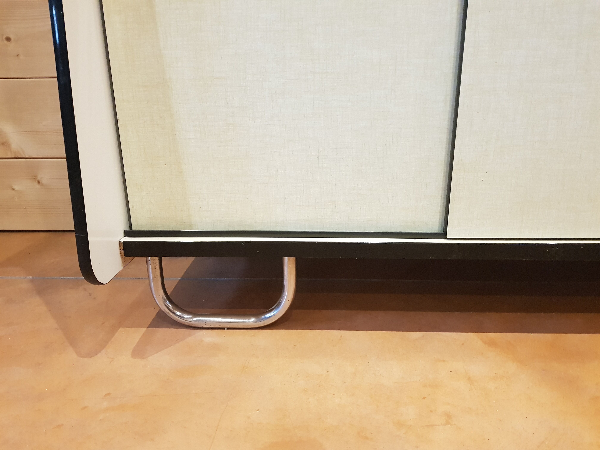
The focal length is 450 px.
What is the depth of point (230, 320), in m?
0.76
